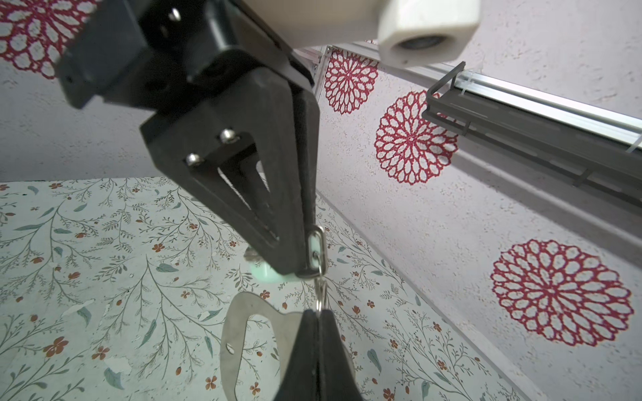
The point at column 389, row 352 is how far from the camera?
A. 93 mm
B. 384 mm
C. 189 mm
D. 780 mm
B
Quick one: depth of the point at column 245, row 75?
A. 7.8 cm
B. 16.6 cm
A
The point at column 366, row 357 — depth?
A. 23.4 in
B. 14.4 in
B
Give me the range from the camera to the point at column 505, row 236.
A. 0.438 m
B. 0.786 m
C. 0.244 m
A
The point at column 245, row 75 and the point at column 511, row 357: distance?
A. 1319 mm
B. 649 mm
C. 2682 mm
B
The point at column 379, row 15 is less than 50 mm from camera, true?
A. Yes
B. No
B
